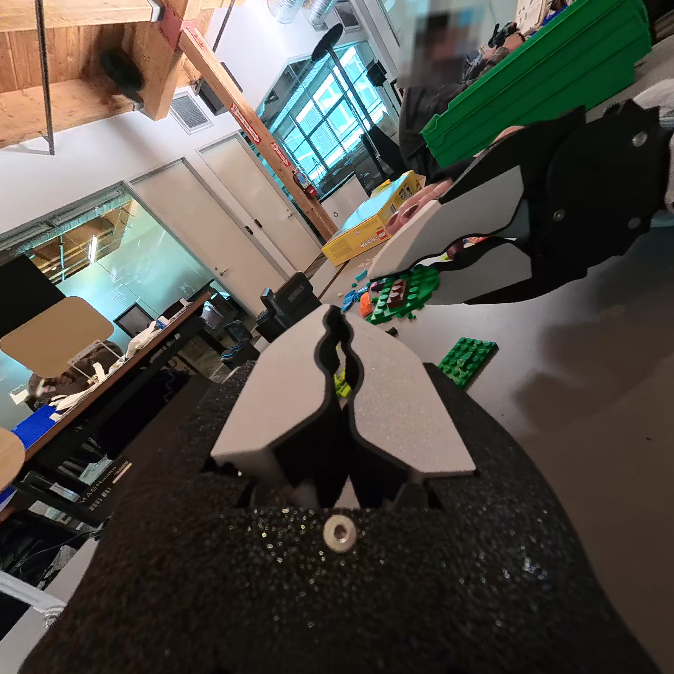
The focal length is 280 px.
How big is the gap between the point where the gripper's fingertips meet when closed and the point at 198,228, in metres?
4.631

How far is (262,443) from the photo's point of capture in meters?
0.068

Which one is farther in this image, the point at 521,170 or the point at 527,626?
the point at 521,170

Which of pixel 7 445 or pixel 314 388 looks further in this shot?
pixel 7 445

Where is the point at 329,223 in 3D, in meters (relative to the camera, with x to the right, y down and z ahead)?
(-0.098, -1.543, 3.853)

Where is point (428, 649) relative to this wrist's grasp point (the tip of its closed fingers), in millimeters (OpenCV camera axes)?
(12, 52, -105)

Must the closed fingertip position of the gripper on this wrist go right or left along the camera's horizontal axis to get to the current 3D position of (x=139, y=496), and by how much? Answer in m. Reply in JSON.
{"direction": "left", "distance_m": 0.041}

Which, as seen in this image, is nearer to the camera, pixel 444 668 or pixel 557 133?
pixel 444 668

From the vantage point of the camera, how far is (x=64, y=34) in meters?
2.727

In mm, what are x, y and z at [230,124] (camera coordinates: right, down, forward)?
(-1738, -3473, 4613)

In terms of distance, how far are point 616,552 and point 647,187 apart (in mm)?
170

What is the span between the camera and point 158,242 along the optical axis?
12.330ft

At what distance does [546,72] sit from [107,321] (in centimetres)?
174.6

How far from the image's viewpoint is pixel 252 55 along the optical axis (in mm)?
3920

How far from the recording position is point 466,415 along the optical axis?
0.077 metres

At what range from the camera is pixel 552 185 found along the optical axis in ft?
0.468

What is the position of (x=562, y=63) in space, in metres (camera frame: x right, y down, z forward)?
(0.330, -0.400, 0.414)

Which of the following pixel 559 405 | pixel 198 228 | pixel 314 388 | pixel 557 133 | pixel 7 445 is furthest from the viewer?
pixel 198 228

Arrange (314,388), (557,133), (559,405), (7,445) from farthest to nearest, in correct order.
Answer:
(7,445), (559,405), (557,133), (314,388)

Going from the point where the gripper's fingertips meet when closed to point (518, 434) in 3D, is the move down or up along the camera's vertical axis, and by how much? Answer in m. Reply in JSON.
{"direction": "down", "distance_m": 0.065}

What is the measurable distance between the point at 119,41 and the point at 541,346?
5.208m

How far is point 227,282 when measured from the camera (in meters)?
4.198

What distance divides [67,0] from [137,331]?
2710 mm

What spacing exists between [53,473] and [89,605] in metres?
1.929

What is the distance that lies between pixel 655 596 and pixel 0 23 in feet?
12.745

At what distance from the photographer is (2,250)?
2.754 meters

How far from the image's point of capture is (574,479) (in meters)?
0.131
